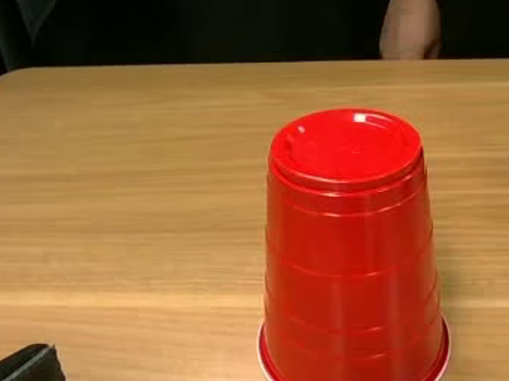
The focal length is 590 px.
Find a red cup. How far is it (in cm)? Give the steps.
Location: (353, 334)
Edge pixels: (267, 264), (433, 264)
Apparent size = 433 − 267 = 166 px
Real size ≈ 7.0 cm
Depth = focal length × real size ÷ apparent size = 590 × 7.0 ÷ 166 = 24.9 cm
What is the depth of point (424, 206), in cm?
23.6
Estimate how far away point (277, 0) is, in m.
0.641
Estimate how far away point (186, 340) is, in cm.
29.7
